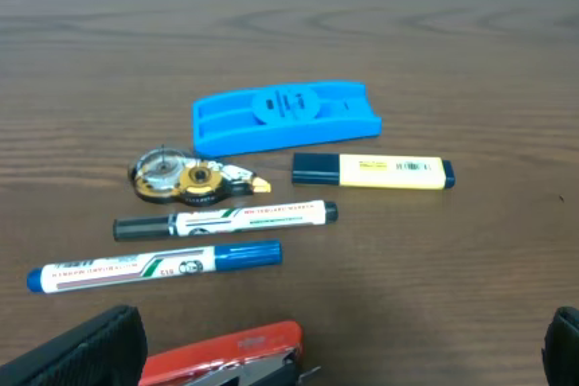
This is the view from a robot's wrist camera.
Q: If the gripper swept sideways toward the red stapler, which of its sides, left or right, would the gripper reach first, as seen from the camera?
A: Right
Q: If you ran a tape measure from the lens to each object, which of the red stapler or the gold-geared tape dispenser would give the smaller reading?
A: The red stapler
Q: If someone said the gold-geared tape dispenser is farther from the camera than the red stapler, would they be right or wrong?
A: Right
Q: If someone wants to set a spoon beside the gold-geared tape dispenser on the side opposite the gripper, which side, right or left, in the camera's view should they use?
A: Left
